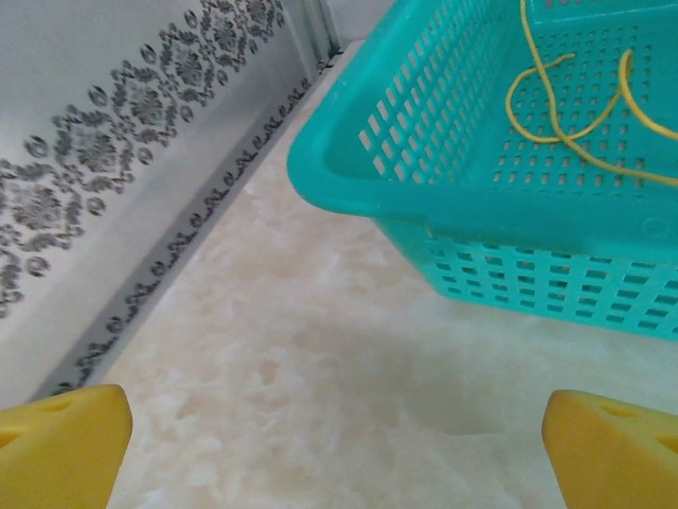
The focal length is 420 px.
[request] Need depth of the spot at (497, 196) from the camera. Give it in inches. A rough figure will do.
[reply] 4 in from the camera.
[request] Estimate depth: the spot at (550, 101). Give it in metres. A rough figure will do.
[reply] That's 0.26 m.
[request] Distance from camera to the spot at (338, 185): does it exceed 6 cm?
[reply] Yes.
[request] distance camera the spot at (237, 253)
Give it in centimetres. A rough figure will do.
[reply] 29 cm from the camera.
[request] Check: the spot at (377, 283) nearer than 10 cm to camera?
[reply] No.
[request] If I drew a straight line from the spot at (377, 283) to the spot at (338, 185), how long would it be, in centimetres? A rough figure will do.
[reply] Approximately 11 cm.
